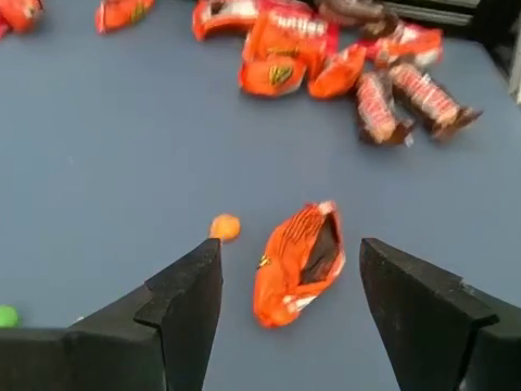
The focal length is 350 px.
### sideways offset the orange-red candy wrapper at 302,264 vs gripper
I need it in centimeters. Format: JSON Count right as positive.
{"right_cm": 1.2}

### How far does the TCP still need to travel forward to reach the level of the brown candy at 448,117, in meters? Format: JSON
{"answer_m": 0.186}

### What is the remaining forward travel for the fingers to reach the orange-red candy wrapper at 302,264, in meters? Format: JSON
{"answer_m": 0.064}

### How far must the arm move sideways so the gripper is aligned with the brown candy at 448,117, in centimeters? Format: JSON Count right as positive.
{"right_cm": 13.8}

